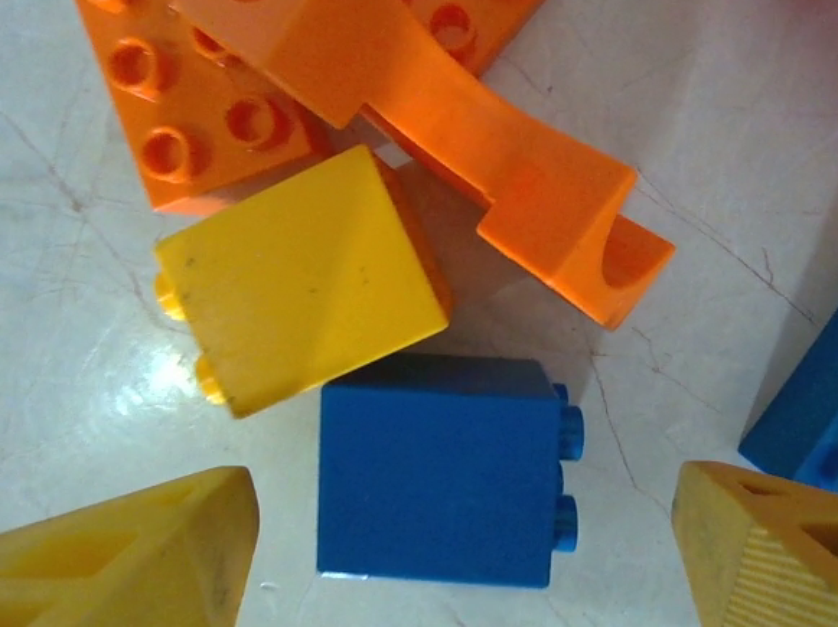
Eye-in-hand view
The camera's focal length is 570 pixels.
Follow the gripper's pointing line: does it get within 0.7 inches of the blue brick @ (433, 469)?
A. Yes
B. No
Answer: A
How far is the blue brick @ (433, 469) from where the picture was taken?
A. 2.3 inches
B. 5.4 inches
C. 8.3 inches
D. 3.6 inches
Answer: D
